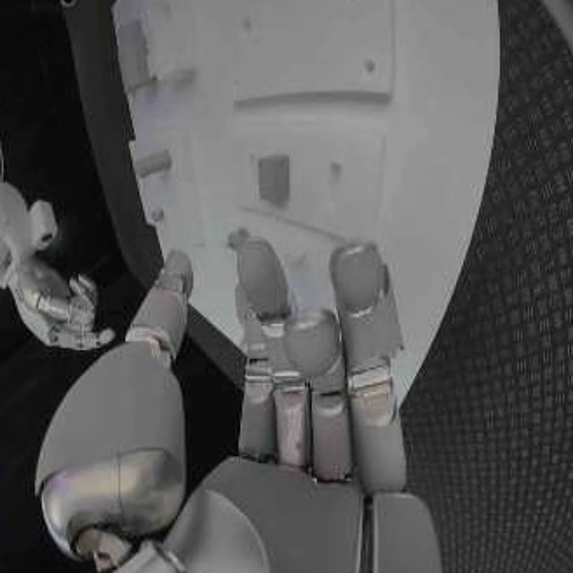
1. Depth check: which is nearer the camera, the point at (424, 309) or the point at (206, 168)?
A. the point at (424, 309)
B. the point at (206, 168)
A
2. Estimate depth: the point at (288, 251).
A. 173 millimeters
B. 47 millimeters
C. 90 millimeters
A
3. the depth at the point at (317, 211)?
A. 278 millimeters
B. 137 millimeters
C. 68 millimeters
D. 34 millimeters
B
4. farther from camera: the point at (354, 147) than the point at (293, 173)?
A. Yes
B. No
B
